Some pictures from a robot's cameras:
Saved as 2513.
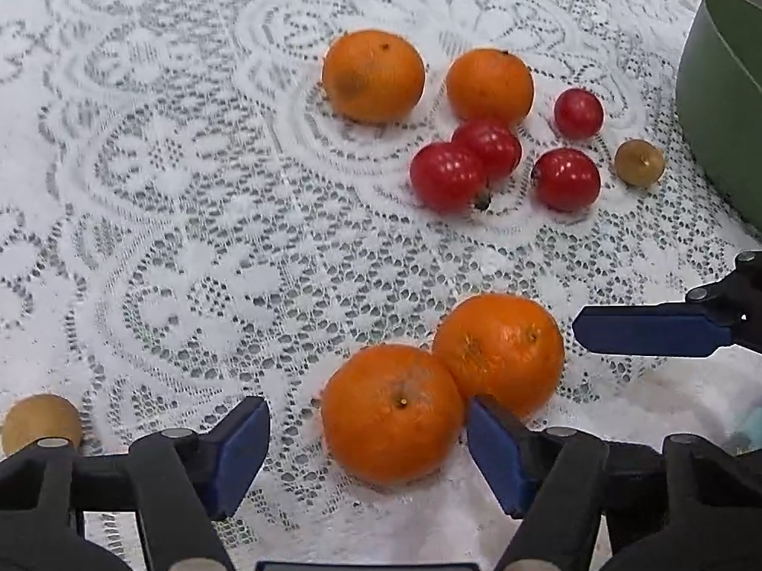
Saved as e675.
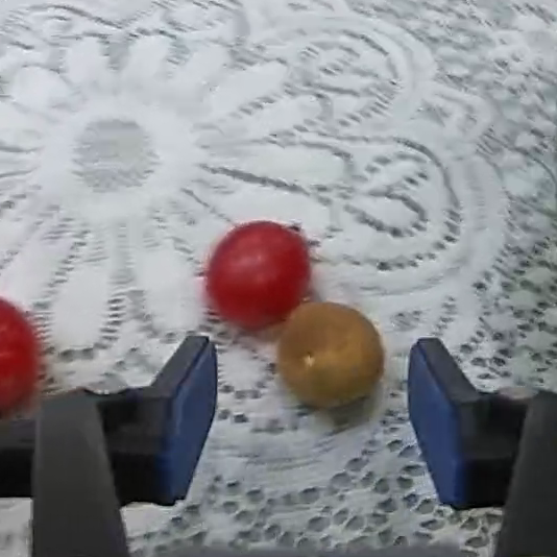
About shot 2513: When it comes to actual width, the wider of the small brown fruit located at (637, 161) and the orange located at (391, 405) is the orange.
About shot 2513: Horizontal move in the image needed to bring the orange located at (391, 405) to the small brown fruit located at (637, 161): right.
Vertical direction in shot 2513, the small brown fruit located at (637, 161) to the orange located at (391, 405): down.
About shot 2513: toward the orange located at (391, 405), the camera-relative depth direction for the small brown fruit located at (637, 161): closer
